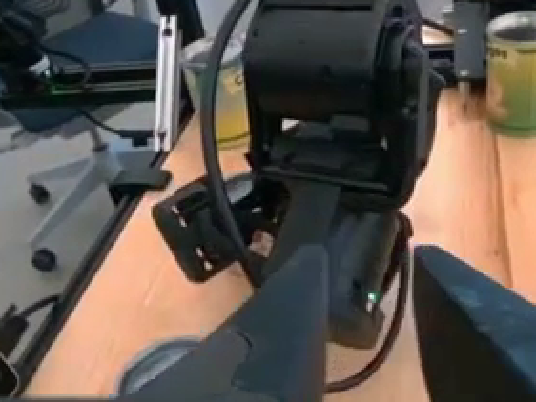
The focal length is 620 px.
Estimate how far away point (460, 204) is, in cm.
52.3
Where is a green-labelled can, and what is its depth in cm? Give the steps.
Pixel: (523, 33)
Endpoints: (524, 12), (524, 136)
Size in pixels = 136 − 12 = 124 px
Physical size ≈ 11.4 cm
Depth = focal length × physical size / size in pixels = 620 × 11.4 / 124 = 57.0 cm
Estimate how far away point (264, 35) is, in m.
0.261
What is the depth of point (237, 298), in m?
0.471
